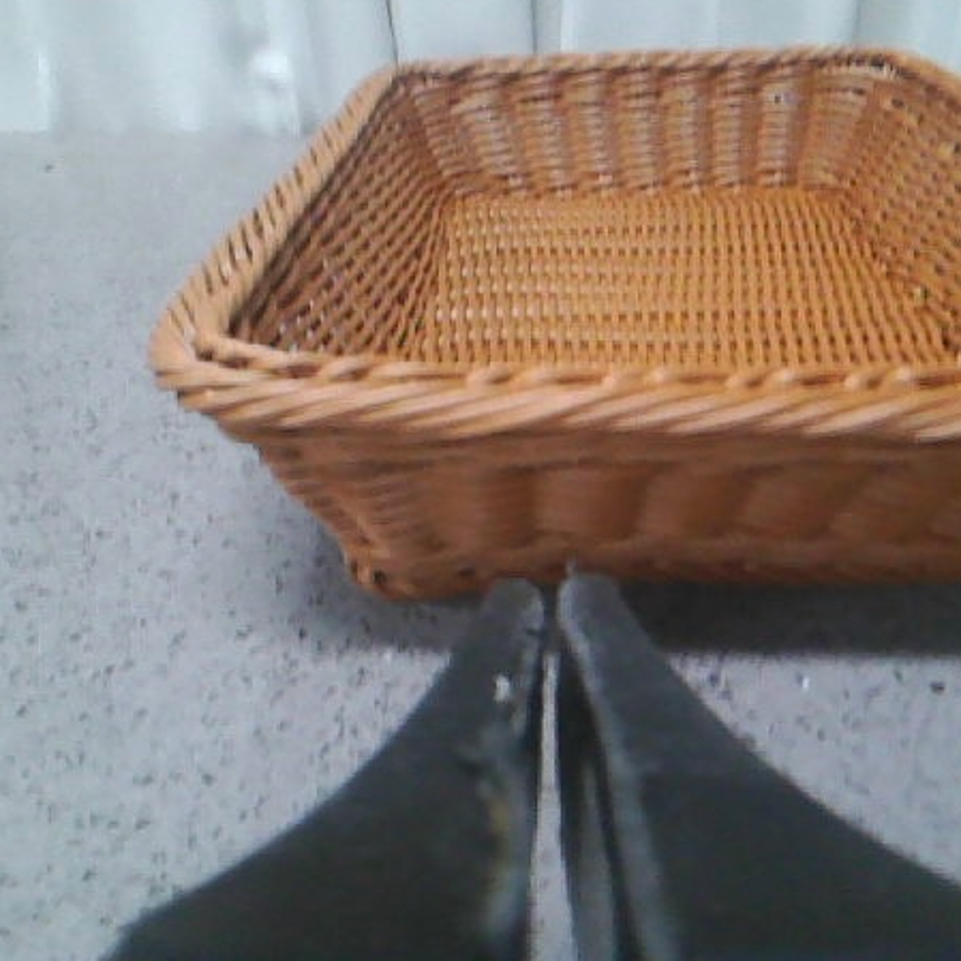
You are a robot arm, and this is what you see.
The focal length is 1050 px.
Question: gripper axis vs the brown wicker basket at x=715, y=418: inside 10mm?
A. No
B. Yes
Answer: A

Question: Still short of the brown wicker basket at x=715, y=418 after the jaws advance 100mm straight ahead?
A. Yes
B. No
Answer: B

